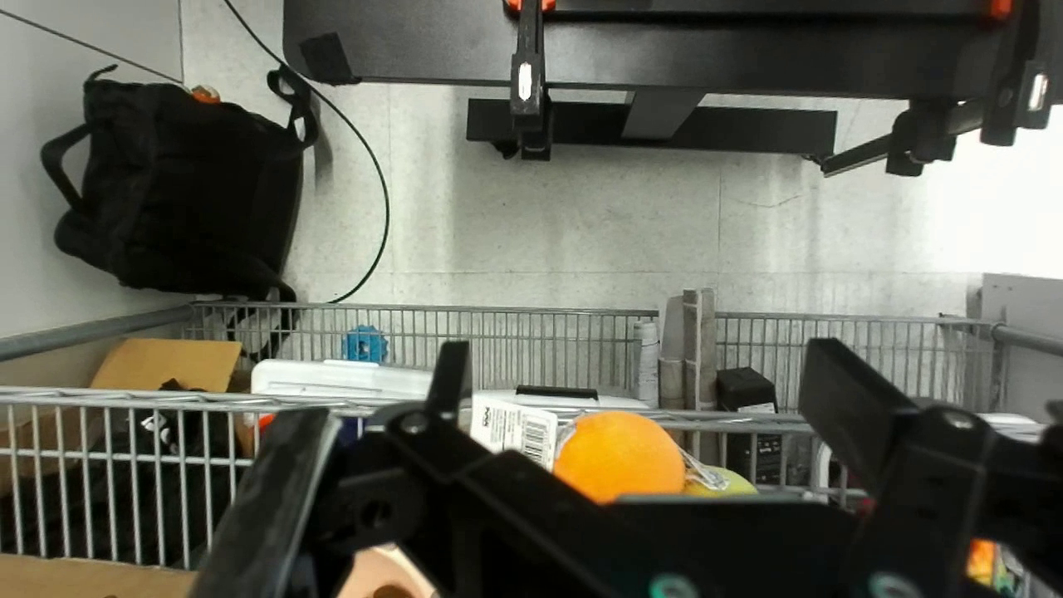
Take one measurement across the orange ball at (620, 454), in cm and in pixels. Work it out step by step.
True size ~ 7.7 cm
Edge pixels: (554, 464), (678, 447)
Size in pixels = sqrt((678 - 554)**2 + (464 - 447)**2) = 125 px
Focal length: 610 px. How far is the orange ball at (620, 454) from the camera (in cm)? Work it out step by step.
Depth = focal length * true size / size in pixels = 610 * 7.7 / 125 = 37.6 cm
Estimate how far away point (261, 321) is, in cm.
116.1
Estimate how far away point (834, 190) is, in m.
1.07
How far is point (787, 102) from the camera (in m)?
1.05
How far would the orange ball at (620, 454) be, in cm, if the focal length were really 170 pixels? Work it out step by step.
Depth = focal length * true size / size in pixels = 170 * 7.7 / 125 = 10.5 cm
